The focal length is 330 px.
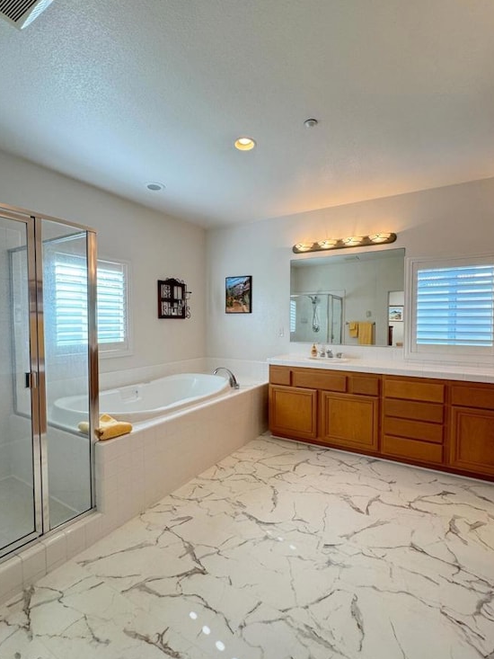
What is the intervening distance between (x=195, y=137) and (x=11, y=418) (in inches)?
91.4

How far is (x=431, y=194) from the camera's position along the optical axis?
323cm

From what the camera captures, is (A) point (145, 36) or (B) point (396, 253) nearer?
(A) point (145, 36)

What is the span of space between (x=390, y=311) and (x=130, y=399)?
2917 mm

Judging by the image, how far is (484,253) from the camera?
299 centimetres

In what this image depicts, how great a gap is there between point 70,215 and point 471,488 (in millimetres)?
4183

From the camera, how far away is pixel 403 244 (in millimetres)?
3387

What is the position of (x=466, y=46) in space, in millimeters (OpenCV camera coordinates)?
(1030, -1323, 1533)

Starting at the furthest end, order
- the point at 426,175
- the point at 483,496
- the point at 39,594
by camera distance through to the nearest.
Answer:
1. the point at 426,175
2. the point at 483,496
3. the point at 39,594

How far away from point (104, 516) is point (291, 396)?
2093mm

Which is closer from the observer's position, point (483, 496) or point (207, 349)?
point (483, 496)

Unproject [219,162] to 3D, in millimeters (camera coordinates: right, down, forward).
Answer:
(-221, -1362, 2704)

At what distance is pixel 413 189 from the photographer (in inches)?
128

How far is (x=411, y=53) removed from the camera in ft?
5.17

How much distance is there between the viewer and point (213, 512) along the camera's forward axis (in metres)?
2.28

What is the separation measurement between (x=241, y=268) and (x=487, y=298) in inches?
110

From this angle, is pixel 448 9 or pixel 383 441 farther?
pixel 383 441

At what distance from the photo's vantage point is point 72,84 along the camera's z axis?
1836 mm

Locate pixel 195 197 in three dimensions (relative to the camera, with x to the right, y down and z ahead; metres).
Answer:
(-0.54, -1.39, 3.50)

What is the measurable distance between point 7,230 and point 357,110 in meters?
2.27

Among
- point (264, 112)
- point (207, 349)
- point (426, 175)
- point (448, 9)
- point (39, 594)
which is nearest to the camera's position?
point (448, 9)

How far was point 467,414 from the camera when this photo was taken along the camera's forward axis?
269 cm

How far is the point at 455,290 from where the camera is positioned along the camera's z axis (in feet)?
10.3
